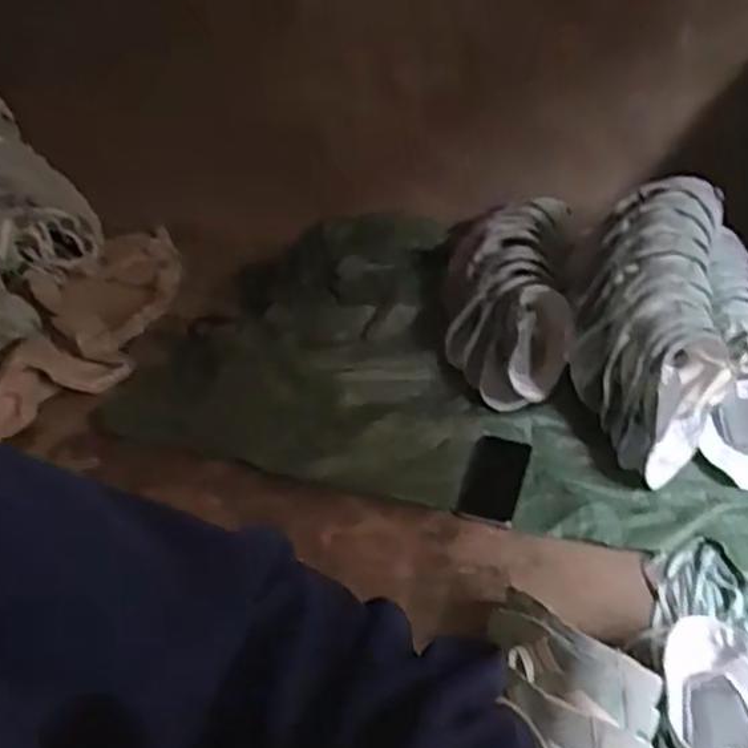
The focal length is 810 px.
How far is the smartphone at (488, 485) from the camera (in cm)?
117.8
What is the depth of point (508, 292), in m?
1.31
